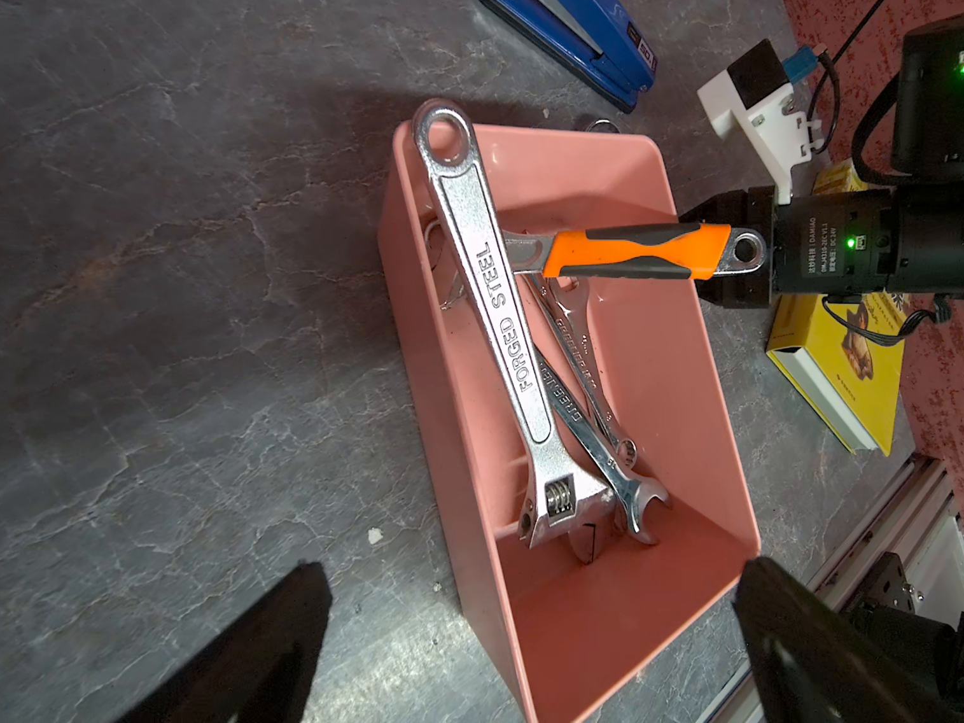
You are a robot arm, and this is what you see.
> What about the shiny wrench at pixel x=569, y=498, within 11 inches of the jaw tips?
Yep.
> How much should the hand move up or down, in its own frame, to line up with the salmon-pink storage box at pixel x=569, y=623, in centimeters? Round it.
Down: 13 centimeters.
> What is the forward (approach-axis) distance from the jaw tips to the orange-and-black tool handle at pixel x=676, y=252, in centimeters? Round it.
About 16 centimeters.
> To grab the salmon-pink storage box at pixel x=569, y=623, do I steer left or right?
Right.
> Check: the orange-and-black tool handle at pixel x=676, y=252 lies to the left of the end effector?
Nope.
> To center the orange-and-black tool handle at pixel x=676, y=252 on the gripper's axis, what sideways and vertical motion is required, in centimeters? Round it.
Right: 8 centimeters, then up: 2 centimeters.
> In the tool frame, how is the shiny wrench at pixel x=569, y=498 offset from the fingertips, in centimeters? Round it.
Right: 2 centimeters, then down: 10 centimeters, then forward: 12 centimeters.
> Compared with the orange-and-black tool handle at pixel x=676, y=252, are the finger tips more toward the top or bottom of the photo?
Bottom.
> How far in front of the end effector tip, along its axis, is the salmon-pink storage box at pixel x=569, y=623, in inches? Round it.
About 3 inches.
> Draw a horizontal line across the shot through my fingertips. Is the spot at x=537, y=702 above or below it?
Below.
